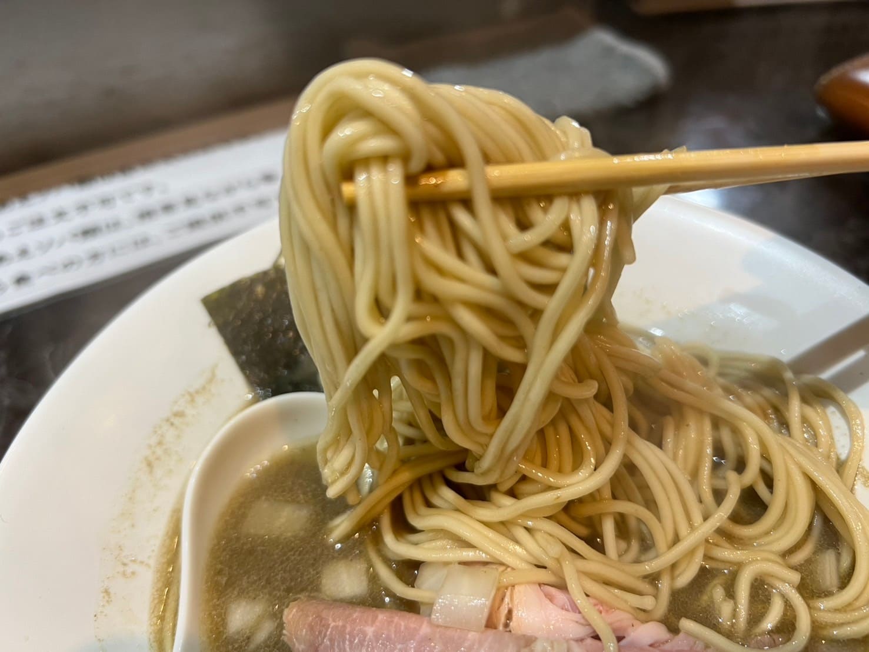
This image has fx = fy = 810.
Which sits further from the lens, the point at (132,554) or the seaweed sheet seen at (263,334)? seaweed sheet seen at (263,334)
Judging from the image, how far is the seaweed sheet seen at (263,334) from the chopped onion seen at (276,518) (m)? 0.047
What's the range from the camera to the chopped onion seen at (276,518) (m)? 0.183
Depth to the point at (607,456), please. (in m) 0.166
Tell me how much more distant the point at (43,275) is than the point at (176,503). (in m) 0.091
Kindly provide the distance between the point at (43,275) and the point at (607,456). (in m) 0.199
